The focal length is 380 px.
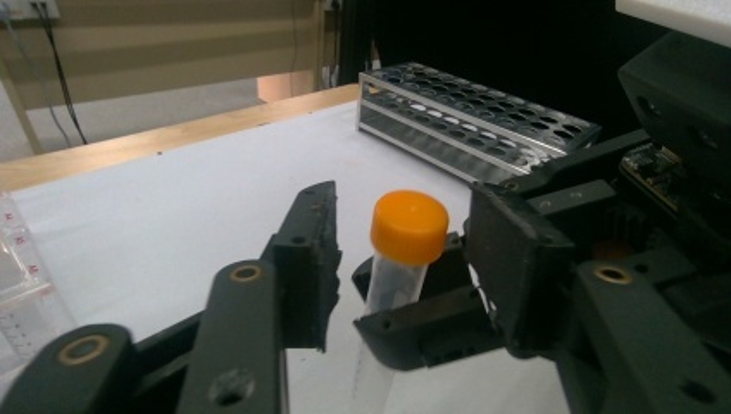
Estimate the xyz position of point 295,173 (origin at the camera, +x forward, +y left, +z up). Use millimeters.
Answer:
(383, 71, 34)

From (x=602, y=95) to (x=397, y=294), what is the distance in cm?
105.7

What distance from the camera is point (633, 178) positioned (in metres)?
0.124

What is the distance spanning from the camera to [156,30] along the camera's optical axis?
1.303 metres

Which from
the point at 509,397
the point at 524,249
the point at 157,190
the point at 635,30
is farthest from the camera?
the point at 635,30

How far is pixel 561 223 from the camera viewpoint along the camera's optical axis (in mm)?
131

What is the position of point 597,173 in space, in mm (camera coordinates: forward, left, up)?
(139, -87, 13)

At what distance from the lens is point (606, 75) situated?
0.912 metres

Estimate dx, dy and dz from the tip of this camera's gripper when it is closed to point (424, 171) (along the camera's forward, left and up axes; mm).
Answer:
(299, -56, 41)

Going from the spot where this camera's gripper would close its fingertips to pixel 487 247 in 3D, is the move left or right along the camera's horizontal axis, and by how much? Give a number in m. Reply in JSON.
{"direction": "right", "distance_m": 0.022}

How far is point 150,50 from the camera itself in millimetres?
1321

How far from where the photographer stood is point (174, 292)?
248 mm

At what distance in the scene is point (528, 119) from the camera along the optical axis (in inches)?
14.33

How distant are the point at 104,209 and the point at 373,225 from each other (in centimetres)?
29.8

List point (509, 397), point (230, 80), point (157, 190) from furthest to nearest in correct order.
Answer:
1. point (230, 80)
2. point (157, 190)
3. point (509, 397)

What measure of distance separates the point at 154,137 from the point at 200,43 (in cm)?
116.5

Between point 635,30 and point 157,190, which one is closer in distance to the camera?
point 157,190

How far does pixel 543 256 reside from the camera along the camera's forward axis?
7.2 centimetres

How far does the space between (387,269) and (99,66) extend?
1.523 m

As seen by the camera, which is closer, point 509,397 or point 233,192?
point 509,397

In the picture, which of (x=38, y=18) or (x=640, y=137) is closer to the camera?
(x=640, y=137)

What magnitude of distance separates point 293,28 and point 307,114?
1.312 meters

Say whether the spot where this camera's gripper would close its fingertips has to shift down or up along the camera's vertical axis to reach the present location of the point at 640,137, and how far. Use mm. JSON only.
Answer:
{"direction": "up", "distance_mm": 28}

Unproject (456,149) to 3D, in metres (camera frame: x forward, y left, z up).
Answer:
(0.407, -0.099, 0.063)

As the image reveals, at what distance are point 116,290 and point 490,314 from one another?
24.3cm

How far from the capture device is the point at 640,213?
0.392 ft

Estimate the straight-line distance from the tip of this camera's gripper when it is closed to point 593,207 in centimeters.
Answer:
7.0
